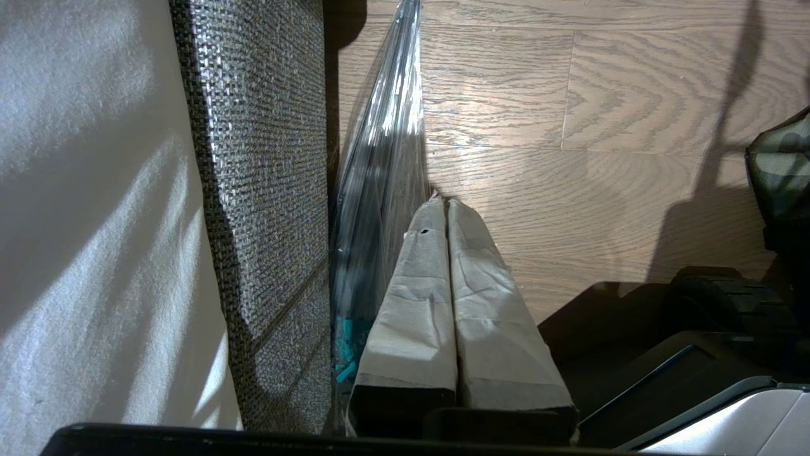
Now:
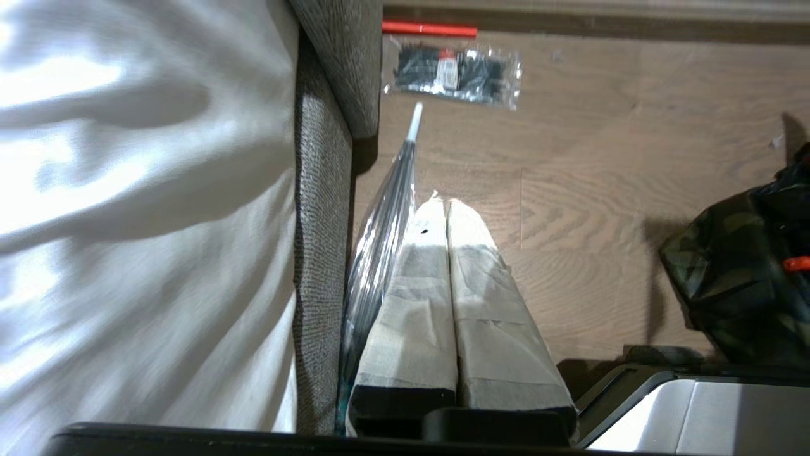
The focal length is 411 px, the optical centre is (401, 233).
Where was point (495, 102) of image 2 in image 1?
out of view
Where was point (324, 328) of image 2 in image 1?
[298, 309]
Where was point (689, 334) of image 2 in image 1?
[757, 253]
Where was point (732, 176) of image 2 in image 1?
out of view
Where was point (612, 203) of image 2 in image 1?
[696, 83]
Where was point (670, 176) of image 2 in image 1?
[795, 37]
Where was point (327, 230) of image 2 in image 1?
[285, 182]
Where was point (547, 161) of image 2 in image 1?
[614, 19]
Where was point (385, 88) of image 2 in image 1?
out of view
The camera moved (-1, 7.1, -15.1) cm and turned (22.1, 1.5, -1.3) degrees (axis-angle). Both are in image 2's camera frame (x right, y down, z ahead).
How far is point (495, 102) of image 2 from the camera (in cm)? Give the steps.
Match in image 1: out of view, so can't triangulate
Depth by eye ≈ 67.6 cm
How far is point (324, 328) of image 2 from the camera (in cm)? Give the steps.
Match in image 1: (298, 309)
Lens distortion: small
With the camera's turn undone = (298, 309) rotated by (-22.1, -1.5, 1.3) degrees = (264, 494)
Shift in y = 494 - 328 = 166 px
Pixels from centre = 494 - 233 = 261 px
Depth = (focal length × move down - pixels from centre × move ahead) / shift = (411 × 7.1 - 261 × (-15.1)) / 166 = (2918.1 - (-3941.1)) / 166 = 6859.2 / 166 = 41.3 cm
